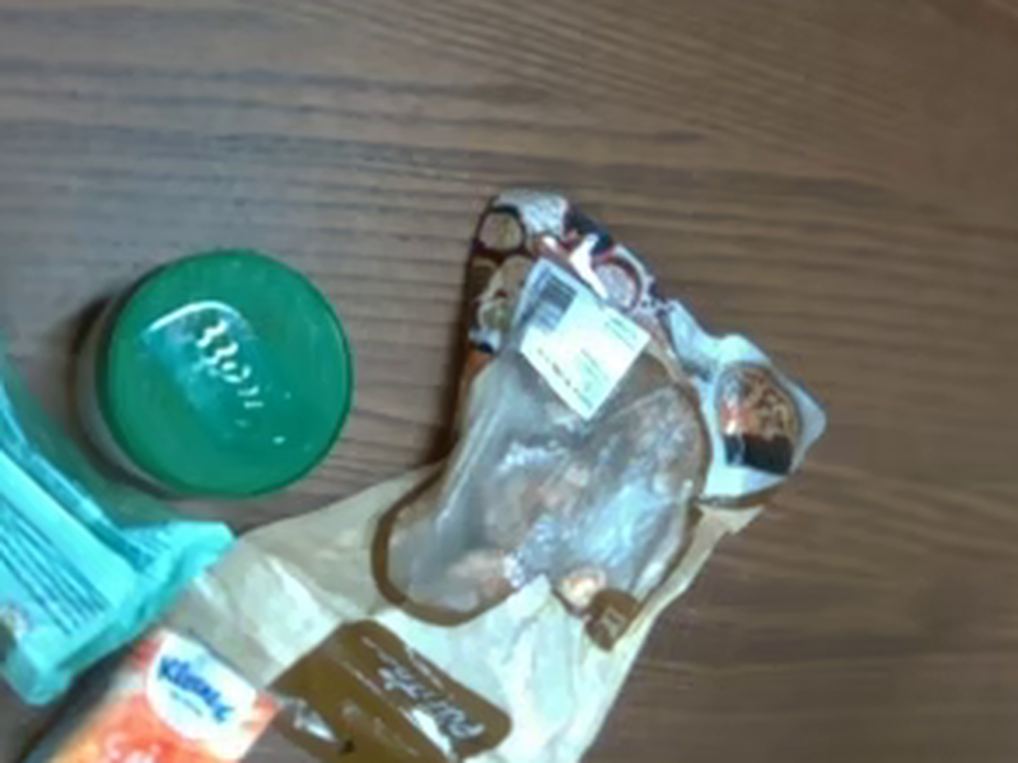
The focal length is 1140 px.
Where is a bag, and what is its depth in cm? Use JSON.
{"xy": [540, 537], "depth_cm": 40.2}
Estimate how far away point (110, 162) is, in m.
0.359
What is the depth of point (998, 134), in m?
0.512
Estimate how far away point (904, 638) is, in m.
0.516
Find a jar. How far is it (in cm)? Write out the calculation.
Location: (218, 376)
Endpoints: (96, 374), (351, 374)
Apparent size = 351 - 96 = 255 px
Real size ≈ 6.6 cm
Depth = focal length * real size / apparent size = 1140 * 6.6 / 255 = 29.5 cm
